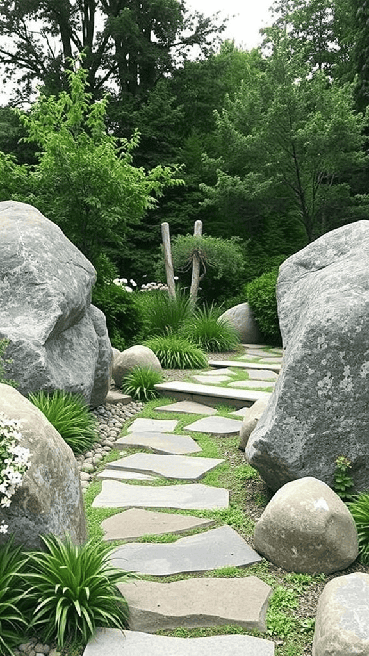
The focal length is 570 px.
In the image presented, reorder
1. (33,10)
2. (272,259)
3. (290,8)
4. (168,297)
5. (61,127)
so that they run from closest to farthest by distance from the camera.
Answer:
(61,127) → (168,297) → (272,259) → (33,10) → (290,8)

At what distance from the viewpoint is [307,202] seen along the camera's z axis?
45.5 feet

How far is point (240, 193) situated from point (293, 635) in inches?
490

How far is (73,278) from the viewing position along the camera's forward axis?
525 cm

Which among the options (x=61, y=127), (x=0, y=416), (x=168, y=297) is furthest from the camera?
(x=168, y=297)

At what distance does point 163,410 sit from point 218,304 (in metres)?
8.87

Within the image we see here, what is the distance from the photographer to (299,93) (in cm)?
1208

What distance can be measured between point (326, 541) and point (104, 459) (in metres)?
2.28

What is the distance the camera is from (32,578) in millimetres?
2410

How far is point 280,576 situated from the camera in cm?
282

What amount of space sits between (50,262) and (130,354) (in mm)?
2308

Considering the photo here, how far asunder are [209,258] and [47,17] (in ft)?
39.9

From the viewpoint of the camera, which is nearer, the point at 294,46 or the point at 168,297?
the point at 168,297

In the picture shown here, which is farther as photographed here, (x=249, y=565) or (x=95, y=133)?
(x=95, y=133)

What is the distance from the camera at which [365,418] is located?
3277 millimetres

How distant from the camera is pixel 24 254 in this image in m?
4.96

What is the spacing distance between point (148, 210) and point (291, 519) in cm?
1595

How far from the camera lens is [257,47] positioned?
1997cm

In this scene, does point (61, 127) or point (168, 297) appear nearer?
point (61, 127)

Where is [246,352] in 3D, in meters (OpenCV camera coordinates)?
(1.11, 0.44, 10.07)

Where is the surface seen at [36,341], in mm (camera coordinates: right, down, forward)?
(-1182, 110, 4555)

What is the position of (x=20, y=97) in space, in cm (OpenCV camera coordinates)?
(-571, -803, 1983)

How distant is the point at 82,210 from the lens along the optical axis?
28.1 feet
